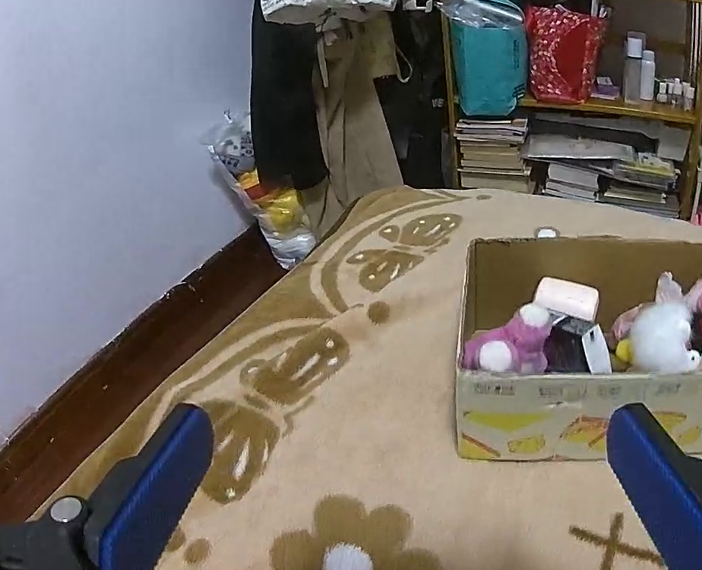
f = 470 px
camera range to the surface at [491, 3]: 97.2cm
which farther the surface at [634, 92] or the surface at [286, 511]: the surface at [634, 92]
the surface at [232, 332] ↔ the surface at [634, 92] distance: 115.3cm
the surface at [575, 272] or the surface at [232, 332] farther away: the surface at [232, 332]
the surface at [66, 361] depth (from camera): 103.1cm
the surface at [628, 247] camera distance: 33.7cm
